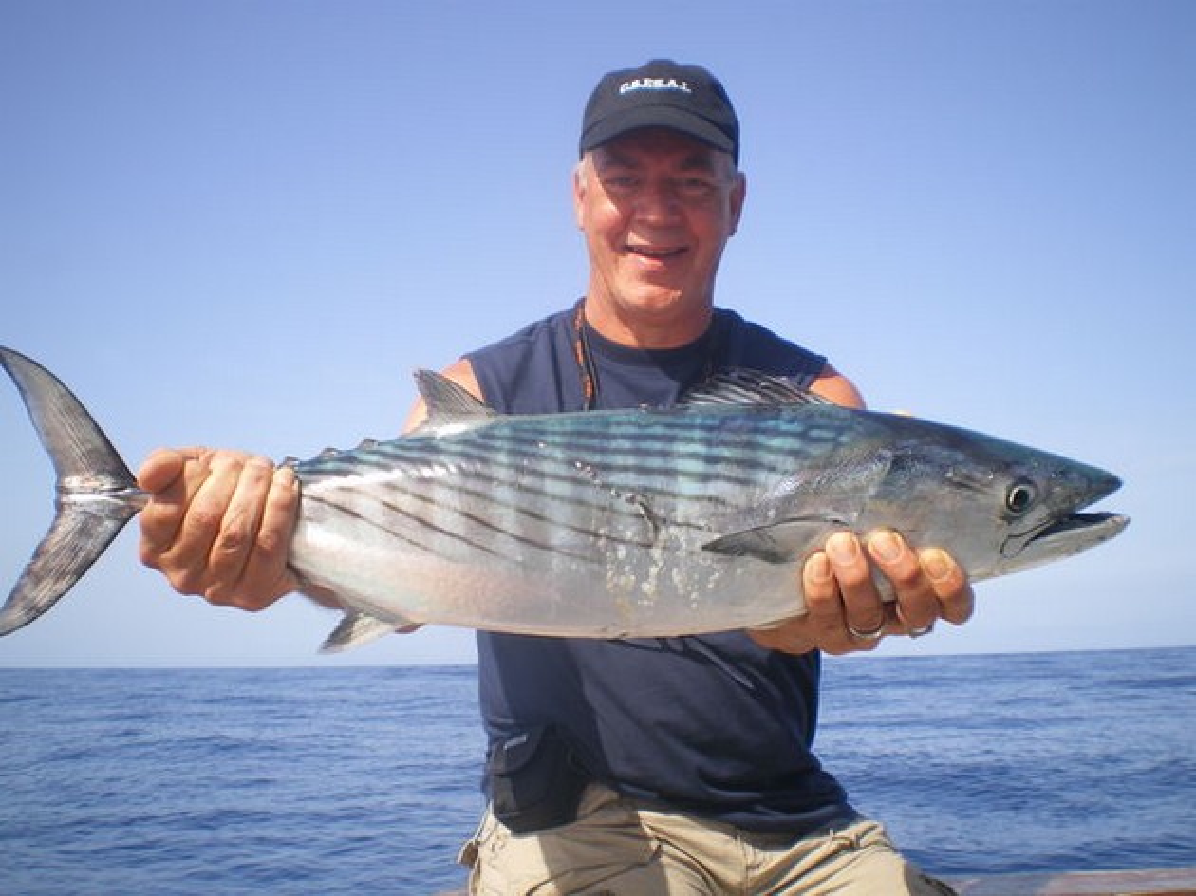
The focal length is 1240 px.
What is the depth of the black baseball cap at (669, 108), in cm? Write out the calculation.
Edges: (581, 117), (739, 123)
Real size ≈ 15.8 cm
Apparent size = √((739 − 581)² + (123 − 117)²) = 158 px
Depth = focal length × real size / apparent size = 1240 × 15.8 / 158 = 124.0 cm
